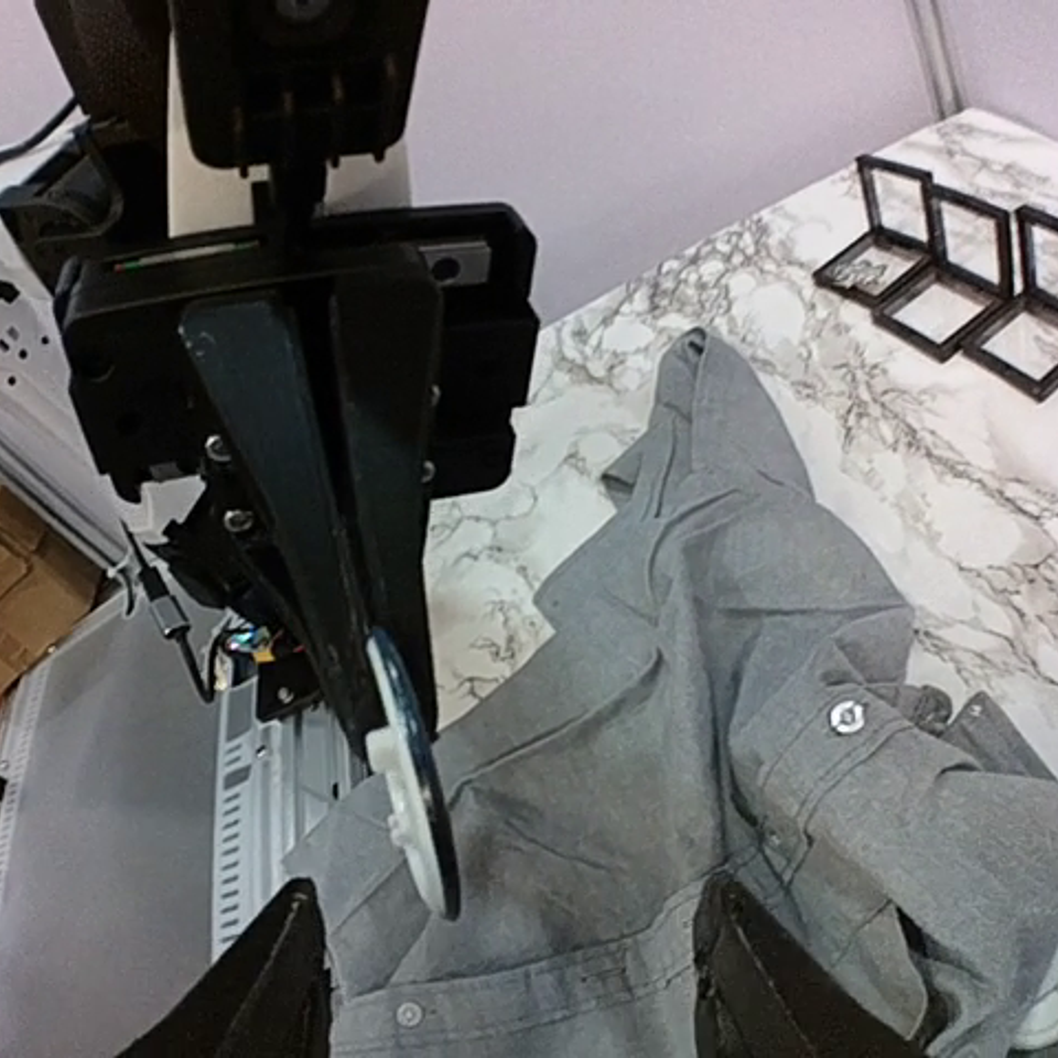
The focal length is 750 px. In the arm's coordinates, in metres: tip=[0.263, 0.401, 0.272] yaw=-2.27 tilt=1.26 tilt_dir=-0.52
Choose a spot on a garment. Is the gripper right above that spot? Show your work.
Garment: at (708, 721)
Where the gripper would land: (801, 1017)
Offset right in the picture ~ -0.009 m
Offset up in the picture ~ 0.127 m
Picture right, in the arm's axes = (cos(yaw), sin(yaw)) = (cos(-2.27), sin(-2.27)) = (-0.644, -0.765)
Picture up, in the arm's axes = (-sin(yaw), cos(yaw)) = (0.765, -0.644)
Move = offset right * picture right + offset up * picture up = -0.009 * (-0.644, -0.765) + 0.127 * (0.765, -0.644) = (0.103, -0.075) m
New position = tip + move = (0.263, 0.401) + (0.103, -0.075) = (0.366, 0.326) m
Distance to move = sqrt(0.103**2 + (-0.075)**2) = 0.127 m
Lined up (within 0.02 m)? 0.127 >= 0.02, so no
